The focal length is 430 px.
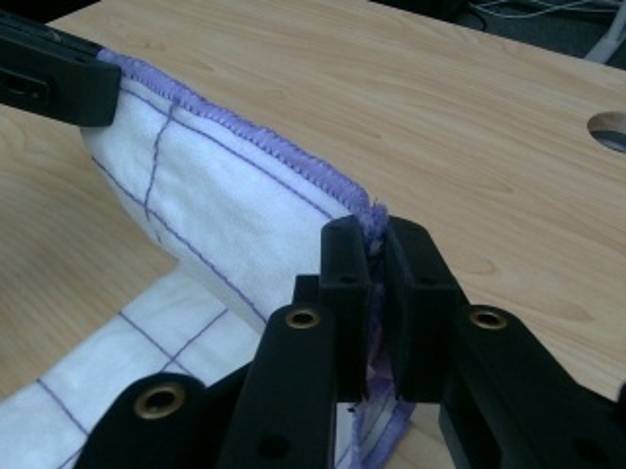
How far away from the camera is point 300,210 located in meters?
0.100

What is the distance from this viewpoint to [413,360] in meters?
0.076

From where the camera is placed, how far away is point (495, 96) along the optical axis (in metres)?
0.330

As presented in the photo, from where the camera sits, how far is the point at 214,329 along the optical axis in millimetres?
219

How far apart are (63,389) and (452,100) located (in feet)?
1.038

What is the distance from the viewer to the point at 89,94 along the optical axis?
0.143 meters

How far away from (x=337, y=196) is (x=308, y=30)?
37.9cm

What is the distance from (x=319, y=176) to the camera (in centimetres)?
9.9

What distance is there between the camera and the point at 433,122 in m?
0.315

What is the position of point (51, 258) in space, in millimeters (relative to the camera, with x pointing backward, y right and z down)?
(-260, -157, 15)

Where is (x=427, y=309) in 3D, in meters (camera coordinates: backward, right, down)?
(-0.074, 0.020, 0.013)

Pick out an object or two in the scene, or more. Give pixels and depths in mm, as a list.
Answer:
- cloth (208, 210): 120 mm

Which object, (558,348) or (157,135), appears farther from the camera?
(558,348)

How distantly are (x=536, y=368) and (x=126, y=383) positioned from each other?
0.644 feet

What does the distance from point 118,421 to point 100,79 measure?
123 millimetres

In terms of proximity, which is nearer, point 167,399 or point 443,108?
point 167,399

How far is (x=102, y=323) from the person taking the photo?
0.228m

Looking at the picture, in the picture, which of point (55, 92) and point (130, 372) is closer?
point (55, 92)
